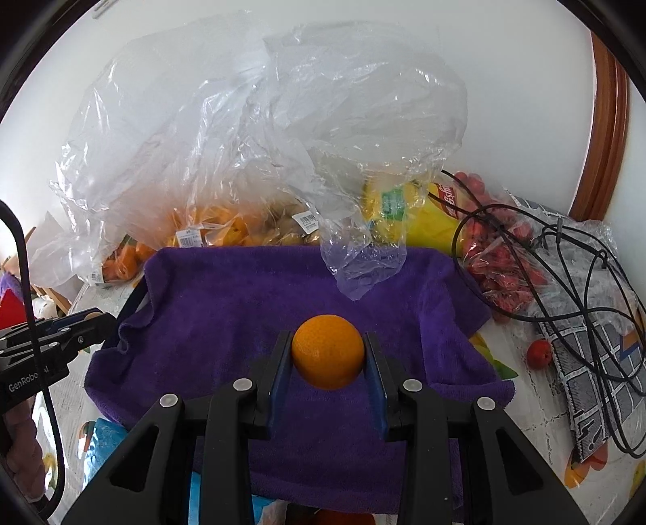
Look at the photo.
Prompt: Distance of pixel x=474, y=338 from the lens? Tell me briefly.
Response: In this image, the depth of pixel x=474, y=338 is roughly 18.6 centimeters.

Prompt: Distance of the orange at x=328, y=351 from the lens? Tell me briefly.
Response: In this image, the depth of the orange at x=328, y=351 is roughly 9.7 centimeters.

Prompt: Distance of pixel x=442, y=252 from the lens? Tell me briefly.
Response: In this image, the depth of pixel x=442, y=252 is roughly 22.1 centimeters.

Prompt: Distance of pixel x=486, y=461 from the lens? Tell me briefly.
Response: In this image, the depth of pixel x=486, y=461 is roughly 4.0 centimeters.

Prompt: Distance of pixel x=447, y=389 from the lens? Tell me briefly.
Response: In this image, the depth of pixel x=447, y=389 is roughly 13.1 centimeters.

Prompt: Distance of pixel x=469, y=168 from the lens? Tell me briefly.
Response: In this image, the depth of pixel x=469, y=168 is roughly 30.1 centimeters.

